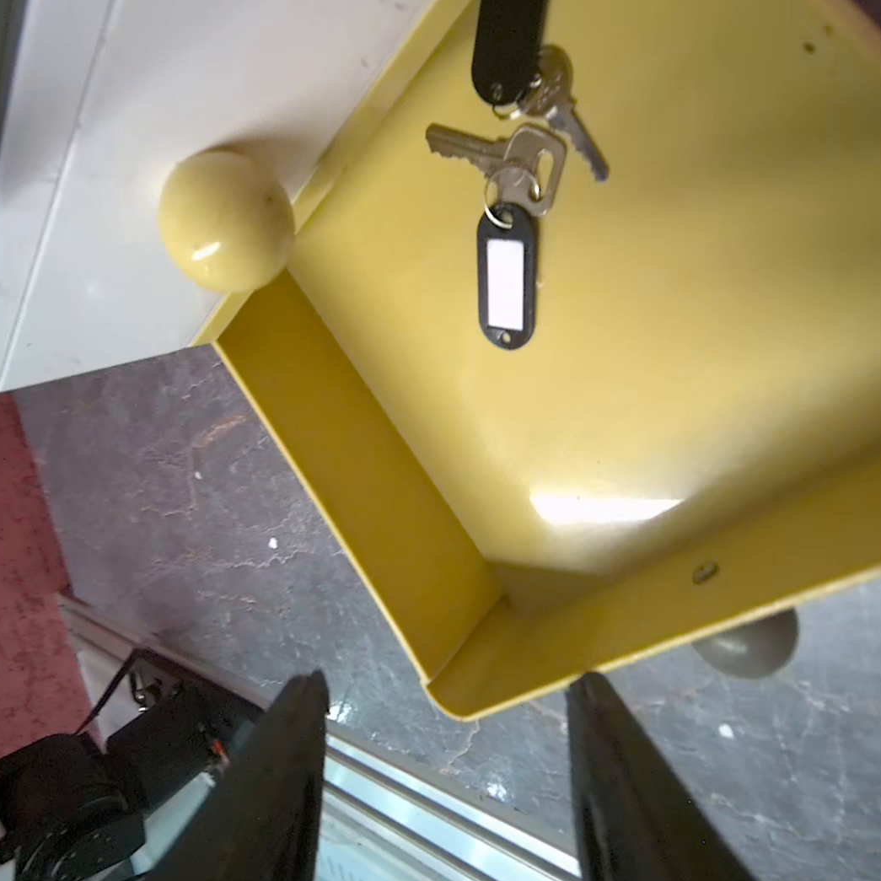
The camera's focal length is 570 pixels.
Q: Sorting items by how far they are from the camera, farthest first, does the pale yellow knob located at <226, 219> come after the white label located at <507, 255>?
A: Yes.
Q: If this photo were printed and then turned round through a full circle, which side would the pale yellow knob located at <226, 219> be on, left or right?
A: Left.
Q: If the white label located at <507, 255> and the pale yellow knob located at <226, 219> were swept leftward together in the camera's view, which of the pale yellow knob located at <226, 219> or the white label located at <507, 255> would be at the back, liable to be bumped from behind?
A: The white label.
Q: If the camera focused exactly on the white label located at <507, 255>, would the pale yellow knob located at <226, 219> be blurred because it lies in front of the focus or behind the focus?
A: In front of the focus.
